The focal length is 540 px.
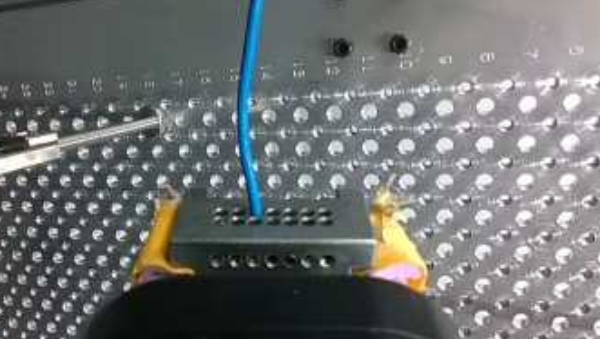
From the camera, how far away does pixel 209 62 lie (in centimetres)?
33.0

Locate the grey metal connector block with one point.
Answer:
[269,247]

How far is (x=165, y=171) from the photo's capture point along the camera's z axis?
35.7 cm

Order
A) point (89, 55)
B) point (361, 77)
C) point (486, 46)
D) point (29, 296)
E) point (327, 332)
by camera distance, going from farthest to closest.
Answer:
point (29, 296) > point (89, 55) > point (361, 77) > point (486, 46) > point (327, 332)

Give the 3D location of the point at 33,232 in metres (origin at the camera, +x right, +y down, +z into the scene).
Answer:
(-0.205, 0.049, 0.408)

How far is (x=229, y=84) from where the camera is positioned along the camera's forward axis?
1.082 ft

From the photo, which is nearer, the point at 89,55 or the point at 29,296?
the point at 89,55

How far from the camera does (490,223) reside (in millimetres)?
303

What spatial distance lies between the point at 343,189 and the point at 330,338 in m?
0.248

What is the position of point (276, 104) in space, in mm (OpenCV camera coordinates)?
(-14, -39, 324)

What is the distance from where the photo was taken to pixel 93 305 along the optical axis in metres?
0.403

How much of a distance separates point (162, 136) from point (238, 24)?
89mm

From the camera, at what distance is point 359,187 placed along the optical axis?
1.053ft

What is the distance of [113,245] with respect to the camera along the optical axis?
15.21 inches

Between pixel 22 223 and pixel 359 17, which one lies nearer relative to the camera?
pixel 359 17

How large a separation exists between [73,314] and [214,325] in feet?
1.251

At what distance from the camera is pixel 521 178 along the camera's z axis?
0.963ft

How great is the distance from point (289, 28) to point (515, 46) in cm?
11.9
